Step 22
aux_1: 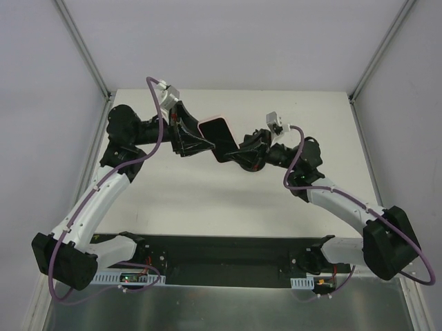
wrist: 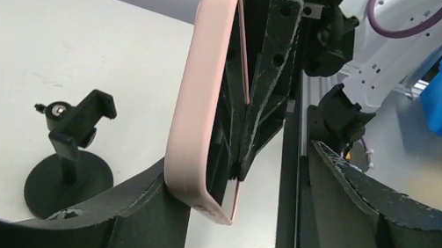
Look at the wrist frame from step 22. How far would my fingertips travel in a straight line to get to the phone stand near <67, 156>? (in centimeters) approximately 26.7 cm
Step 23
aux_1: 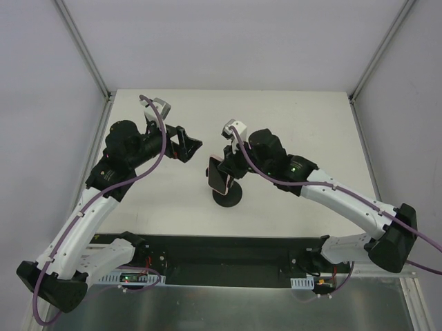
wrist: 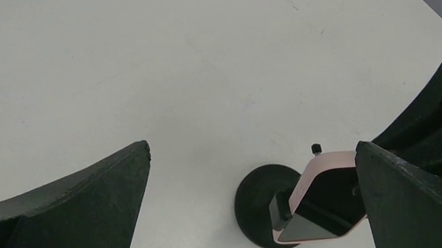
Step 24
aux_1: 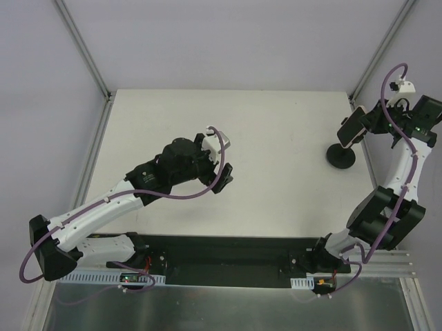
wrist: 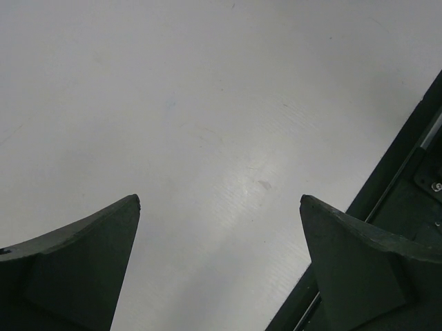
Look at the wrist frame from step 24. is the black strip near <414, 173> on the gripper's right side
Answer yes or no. yes
